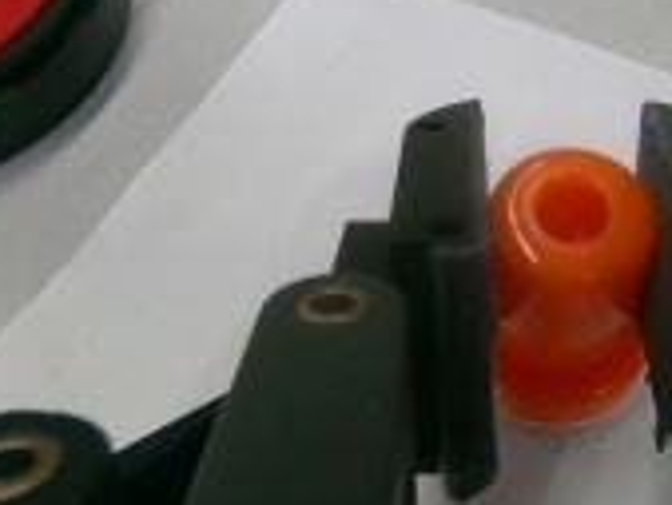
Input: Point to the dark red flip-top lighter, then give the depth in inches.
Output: I'd need a view that shows the dark red flip-top lighter, and this one doesn't.
